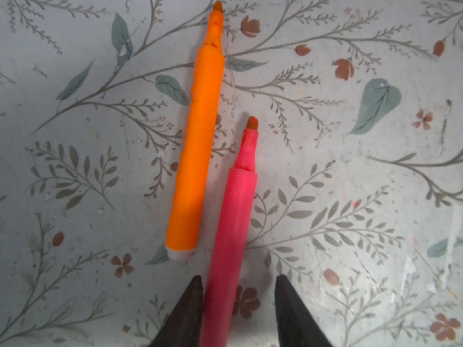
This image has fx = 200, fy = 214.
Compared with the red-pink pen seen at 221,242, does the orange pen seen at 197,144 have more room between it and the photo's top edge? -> no
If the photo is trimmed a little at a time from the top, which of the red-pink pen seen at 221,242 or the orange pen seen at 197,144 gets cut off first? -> the orange pen
